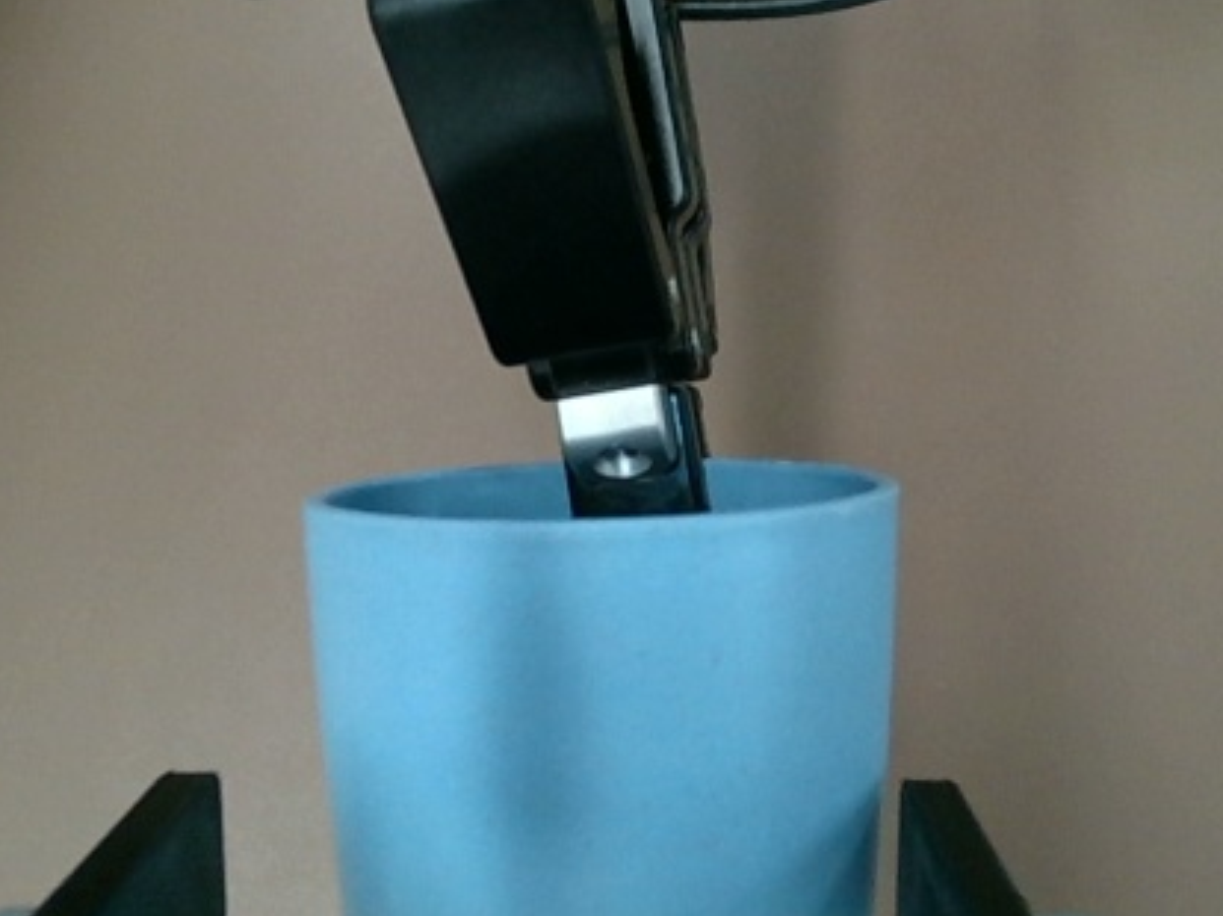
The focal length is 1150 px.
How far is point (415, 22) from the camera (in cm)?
15.8
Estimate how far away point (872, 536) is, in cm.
16.3
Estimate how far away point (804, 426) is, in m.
0.56
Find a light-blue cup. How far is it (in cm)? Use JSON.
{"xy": [607, 725], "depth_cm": 14.7}
